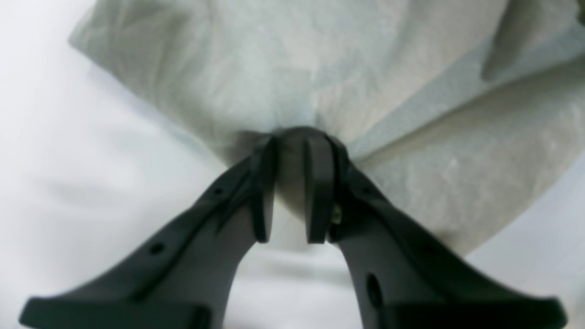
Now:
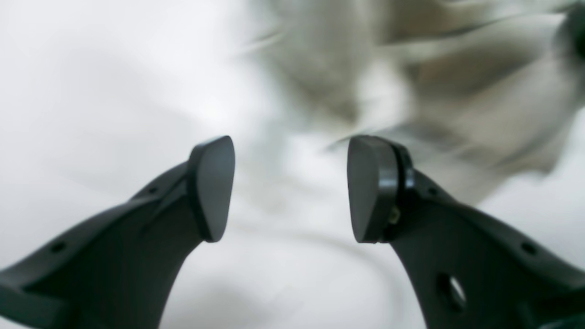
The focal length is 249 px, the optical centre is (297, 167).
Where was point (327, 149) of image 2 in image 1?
hidden
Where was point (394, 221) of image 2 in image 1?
on the gripper
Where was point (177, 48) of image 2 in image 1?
out of view
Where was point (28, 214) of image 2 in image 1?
out of view
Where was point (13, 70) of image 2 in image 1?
out of view
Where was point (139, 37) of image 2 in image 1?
out of view
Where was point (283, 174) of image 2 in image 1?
hidden
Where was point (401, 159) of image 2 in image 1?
on the gripper
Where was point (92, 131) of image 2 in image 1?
out of view
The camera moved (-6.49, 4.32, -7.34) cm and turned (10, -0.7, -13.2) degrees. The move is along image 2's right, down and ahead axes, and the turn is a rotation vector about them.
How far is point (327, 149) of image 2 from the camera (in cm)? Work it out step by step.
Match in image 1: hidden, so can't triangulate
Estimated depth ≈ 18.5 cm
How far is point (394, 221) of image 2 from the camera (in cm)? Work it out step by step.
Match in image 1: it moves with the camera, so can't triangulate
Estimated depth ≈ 8.6 cm
